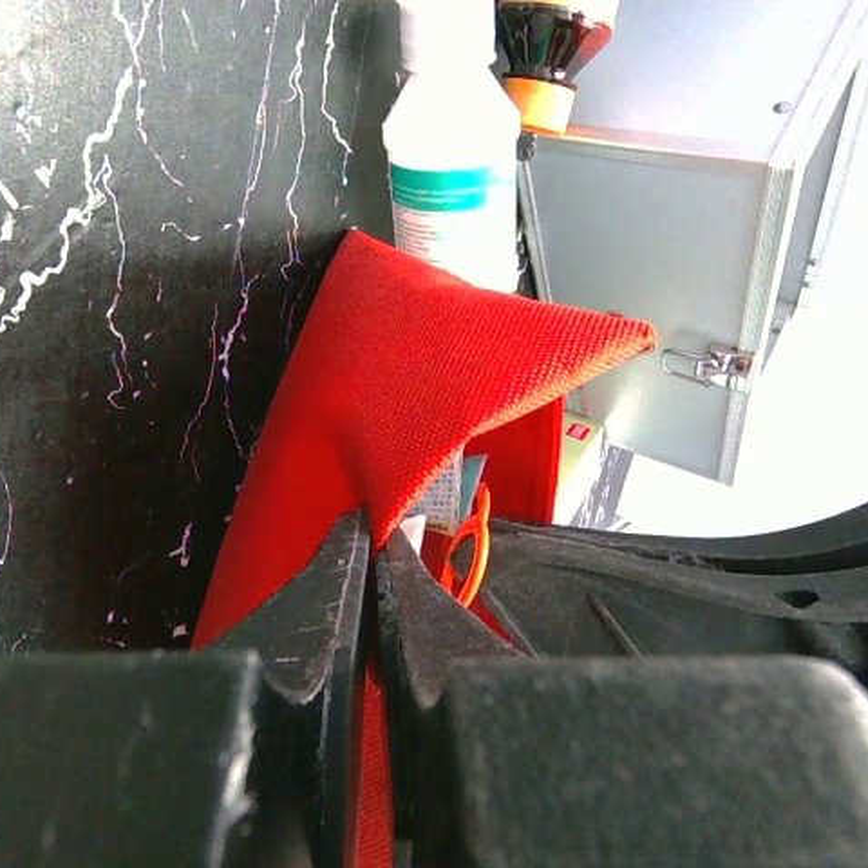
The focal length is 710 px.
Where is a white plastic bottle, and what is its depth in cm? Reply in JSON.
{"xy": [454, 125], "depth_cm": 21.7}
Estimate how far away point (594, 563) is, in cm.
17.5
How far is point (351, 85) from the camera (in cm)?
22.5
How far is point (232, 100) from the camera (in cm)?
19.1
